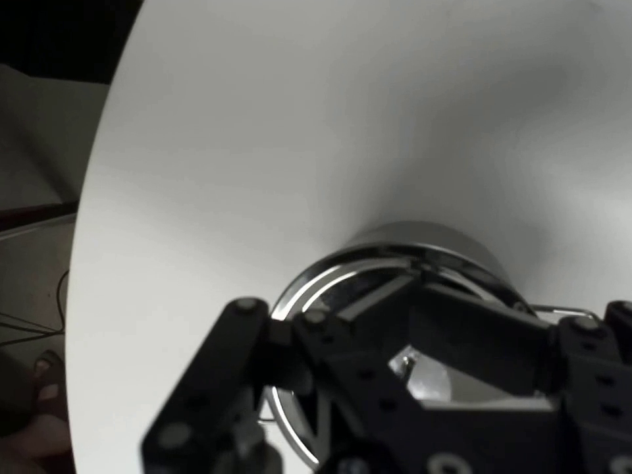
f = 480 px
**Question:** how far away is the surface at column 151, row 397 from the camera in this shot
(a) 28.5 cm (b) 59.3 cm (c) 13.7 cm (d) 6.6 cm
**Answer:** (a)

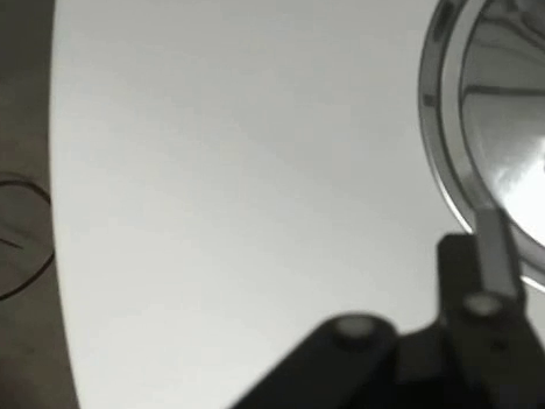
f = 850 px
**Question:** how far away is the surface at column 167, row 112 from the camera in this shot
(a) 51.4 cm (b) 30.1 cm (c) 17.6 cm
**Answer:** (b)

